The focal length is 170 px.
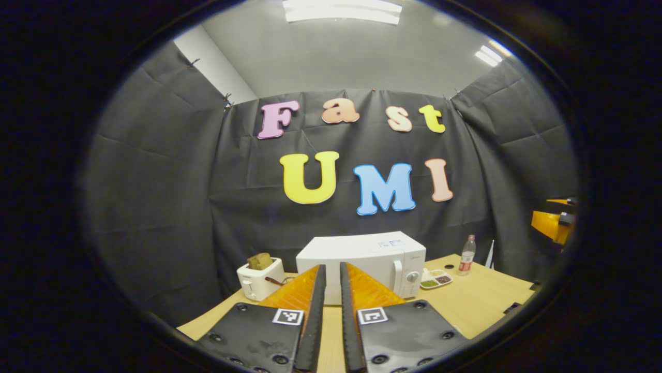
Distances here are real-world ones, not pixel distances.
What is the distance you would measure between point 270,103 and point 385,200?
48.99 inches

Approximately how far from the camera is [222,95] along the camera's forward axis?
3.348 ft

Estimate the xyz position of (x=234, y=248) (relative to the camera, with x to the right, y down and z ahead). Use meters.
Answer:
(-0.619, 0.431, 0.870)

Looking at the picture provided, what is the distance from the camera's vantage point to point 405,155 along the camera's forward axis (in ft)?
3.371

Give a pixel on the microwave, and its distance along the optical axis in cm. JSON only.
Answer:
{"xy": [372, 254], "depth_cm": 49.4}

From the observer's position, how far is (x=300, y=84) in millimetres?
2195

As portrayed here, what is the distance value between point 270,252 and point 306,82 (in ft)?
8.964

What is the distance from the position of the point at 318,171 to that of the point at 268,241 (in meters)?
0.579

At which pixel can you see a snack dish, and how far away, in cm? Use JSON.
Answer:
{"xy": [436, 278], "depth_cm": 57.0}

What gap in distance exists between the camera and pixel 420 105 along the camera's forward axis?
1125 millimetres

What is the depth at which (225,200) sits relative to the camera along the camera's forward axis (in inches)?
35.40

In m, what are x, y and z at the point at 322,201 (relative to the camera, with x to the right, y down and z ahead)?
(-0.046, 0.083, 0.962)

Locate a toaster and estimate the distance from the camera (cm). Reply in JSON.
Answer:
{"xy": [258, 278], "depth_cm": 50.6}

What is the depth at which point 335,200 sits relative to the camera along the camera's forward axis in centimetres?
96.9

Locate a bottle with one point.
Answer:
(467,255)

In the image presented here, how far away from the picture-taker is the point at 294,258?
35.09 inches

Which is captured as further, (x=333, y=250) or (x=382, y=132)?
(x=382, y=132)

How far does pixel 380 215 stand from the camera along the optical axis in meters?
0.963

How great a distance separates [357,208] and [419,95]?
134.1cm

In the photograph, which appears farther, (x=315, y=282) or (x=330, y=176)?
(x=330, y=176)

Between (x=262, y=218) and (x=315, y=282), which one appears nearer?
(x=315, y=282)
